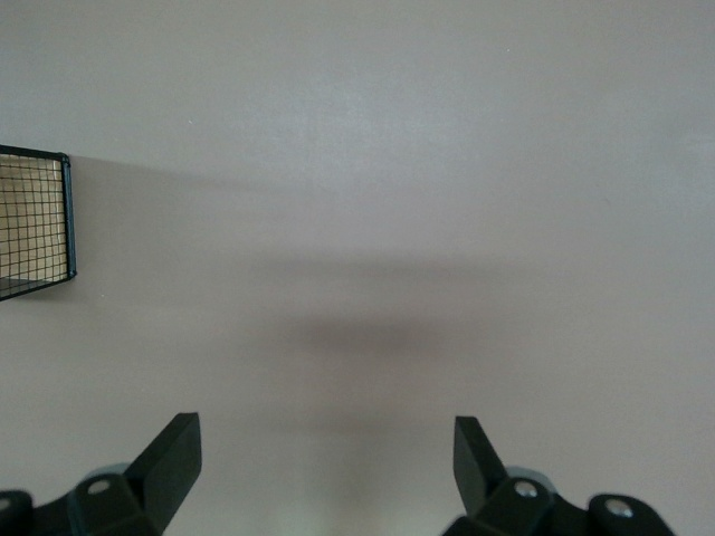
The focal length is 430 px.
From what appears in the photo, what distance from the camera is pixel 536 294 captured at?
56.2 cm

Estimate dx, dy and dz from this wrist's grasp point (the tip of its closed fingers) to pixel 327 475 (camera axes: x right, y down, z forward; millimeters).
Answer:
(-35, 233, 449)

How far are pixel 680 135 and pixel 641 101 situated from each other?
0.066m

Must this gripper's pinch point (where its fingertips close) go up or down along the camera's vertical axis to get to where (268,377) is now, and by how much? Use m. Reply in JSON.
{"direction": "down", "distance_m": 0.087}

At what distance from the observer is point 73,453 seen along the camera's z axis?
1.991ft

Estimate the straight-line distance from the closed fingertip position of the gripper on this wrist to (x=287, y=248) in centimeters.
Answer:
40.6

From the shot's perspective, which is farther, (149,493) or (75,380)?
(75,380)

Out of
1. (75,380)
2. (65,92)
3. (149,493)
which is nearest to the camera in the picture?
(149,493)

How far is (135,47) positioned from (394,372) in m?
0.515

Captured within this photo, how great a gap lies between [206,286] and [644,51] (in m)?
0.608

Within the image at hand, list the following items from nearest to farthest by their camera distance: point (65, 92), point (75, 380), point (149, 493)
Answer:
point (149, 493) → point (65, 92) → point (75, 380)

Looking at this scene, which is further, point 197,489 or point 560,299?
point 197,489

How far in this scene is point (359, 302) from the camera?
56.4 centimetres

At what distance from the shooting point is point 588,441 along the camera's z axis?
1.975 ft

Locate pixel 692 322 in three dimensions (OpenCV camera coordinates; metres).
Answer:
(0.441, 0.070, 0.569)

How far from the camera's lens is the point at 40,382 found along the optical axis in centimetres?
58.7

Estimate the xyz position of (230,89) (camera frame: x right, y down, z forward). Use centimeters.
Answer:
(-15.6, -21.6, 51.6)

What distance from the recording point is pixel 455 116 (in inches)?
20.53

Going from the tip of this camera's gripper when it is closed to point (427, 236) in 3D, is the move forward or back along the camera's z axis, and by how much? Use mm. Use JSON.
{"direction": "forward", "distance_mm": 385}

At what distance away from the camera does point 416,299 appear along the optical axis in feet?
1.851

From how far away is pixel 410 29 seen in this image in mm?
503

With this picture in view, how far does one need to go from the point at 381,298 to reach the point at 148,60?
40.5cm

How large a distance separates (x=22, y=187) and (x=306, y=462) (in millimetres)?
500

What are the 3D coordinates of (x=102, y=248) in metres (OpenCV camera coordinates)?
(-0.333, -0.027, 0.553)

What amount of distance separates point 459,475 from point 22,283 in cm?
59.4

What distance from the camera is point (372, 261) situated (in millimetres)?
555

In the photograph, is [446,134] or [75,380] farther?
[75,380]
